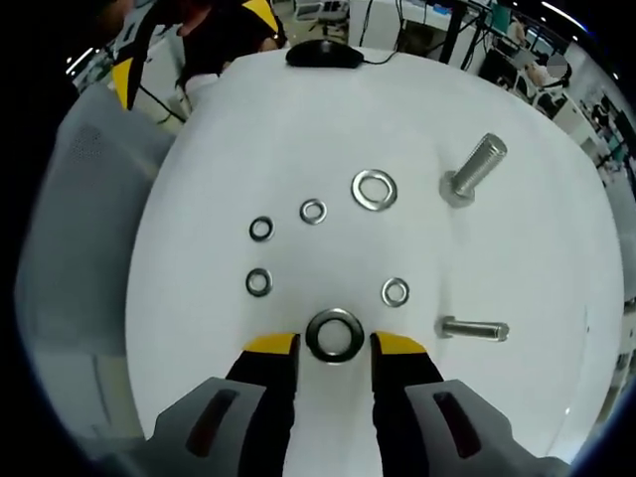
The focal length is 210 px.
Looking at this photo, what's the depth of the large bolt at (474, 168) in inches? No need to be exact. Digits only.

4

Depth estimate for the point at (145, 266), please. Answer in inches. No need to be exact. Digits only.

5

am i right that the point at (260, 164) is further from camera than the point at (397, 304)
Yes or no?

Yes

